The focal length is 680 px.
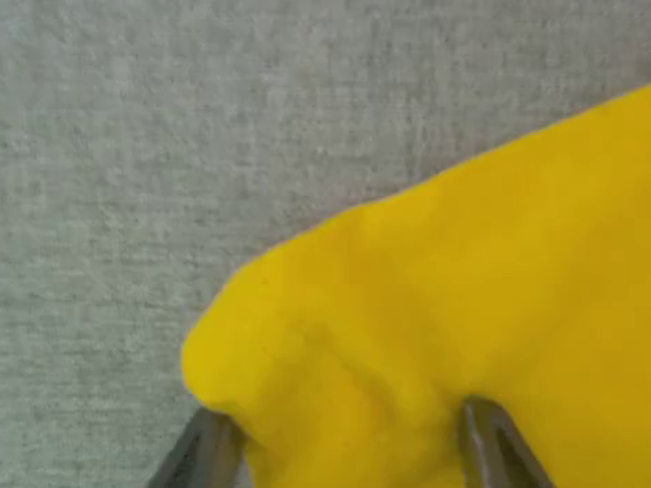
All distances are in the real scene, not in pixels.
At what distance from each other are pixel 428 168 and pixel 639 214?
30 mm

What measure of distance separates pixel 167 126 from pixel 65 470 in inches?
2.00

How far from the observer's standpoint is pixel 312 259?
9.3cm

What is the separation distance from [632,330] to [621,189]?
0.066 feet

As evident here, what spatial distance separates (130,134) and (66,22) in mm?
18

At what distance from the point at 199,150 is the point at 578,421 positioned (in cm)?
6.6

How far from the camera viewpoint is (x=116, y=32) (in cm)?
9.8

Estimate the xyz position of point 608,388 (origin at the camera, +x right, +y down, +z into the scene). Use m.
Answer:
(0.041, 0.021, 0.094)

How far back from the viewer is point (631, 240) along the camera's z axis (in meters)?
0.093

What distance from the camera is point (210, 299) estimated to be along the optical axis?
0.096 m

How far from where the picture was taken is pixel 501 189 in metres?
0.092

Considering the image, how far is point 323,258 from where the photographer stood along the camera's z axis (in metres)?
0.093

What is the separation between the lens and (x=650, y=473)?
0.304 feet

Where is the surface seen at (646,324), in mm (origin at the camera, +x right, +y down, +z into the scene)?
(46, 12, 93)

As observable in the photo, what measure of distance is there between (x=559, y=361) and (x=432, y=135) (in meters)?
0.037

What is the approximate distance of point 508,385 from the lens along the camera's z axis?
3.73 inches

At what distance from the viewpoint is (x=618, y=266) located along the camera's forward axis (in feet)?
0.306

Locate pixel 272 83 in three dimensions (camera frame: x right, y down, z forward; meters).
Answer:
(-0.007, -0.022, 0.096)
